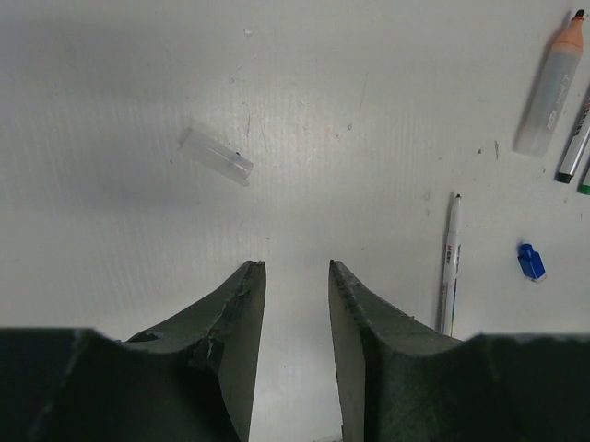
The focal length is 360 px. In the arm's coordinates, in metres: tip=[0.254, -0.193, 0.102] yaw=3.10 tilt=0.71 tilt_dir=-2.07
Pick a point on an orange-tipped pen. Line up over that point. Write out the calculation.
Orange-tipped pen: pixel (551, 87)
Where the gripper would land: (249, 220)
Gap right in the image ≈ 0.222 m
Gap up in the image ≈ 0.085 m
Image right, in the arm's axes = (cos(yaw), sin(yaw)) = (cos(3.10), sin(3.10)) = (-0.999, 0.042)
Image up, in the arm's axes = (-sin(yaw), cos(yaw)) = (-0.042, -0.999)
Move = gap right × image right + gap up × image up = 0.222 × (-0.999, 0.042) + 0.085 × (-0.042, -0.999) = (-0.225, -0.076) m
Target = tip + move = (0.254, -0.193) + (-0.225, -0.076) = (0.029, -0.269) m
Distance to move = √((-0.225)² + (-0.076)²) = 0.237 m
Lined up to begin with (within 0.02 m)? 0.237 ≥ 0.02, so no
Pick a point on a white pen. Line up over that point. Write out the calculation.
White pen: pixel (450, 262)
Where the gripper would land: (249, 220)
Gap right in the image ≈ 0.160 m
Gap up in the image ≈ -0.047 m
Image right, in the arm's axes = (cos(yaw), sin(yaw)) = (cos(3.10), sin(3.10)) = (-0.999, 0.042)
Image up, in the arm's axes = (-sin(yaw), cos(yaw)) = (-0.042, -0.999)
Move = gap right × image right + gap up × image up = 0.160 × (-0.999, 0.042) + (-0.047) × (-0.042, -0.999) = (-0.158, 0.054) m
Target = tip + move = (0.254, -0.193) + (-0.158, 0.054) = (0.096, -0.139) m
Distance to move = √((-0.158)² + 0.054²) = 0.167 m
Lined up to begin with (within 0.02 m)? 0.167 ≥ 0.02, so no
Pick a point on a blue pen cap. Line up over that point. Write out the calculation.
Blue pen cap: pixel (530, 261)
Where the gripper would land: (249, 220)
Gap right in the image ≈ 0.239 m
Gap up in the image ≈ -0.054 m
Image right, in the arm's axes = (cos(yaw), sin(yaw)) = (cos(3.10), sin(3.10)) = (-0.999, 0.042)
Image up, in the arm's axes = (-sin(yaw), cos(yaw)) = (-0.042, -0.999)
Move = gap right × image right + gap up × image up = 0.239 × (-0.999, 0.042) + (-0.054) × (-0.042, -0.999) = (-0.236, 0.064) m
Target = tip + move = (0.254, -0.193) + (-0.236, 0.064) = (0.018, -0.129) m
Distance to move = √((-0.236)² + 0.064²) = 0.245 m
Lined up to begin with (within 0.02 m)? 0.245 ≥ 0.02, so no
